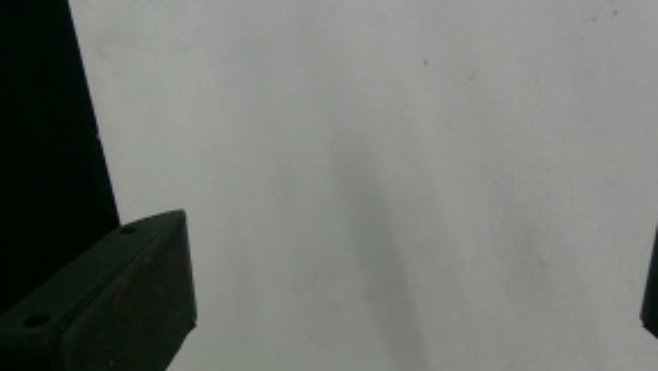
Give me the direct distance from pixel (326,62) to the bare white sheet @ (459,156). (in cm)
About 5.7 cm.
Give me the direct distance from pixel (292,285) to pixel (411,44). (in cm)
About 9.2 cm.
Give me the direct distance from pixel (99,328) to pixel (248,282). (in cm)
About 11.1 cm.
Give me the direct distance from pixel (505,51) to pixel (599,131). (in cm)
About 4.0 cm.
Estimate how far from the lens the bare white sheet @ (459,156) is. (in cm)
The depth is 16.2 cm.
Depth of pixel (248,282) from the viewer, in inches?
The depth is 7.0 in.
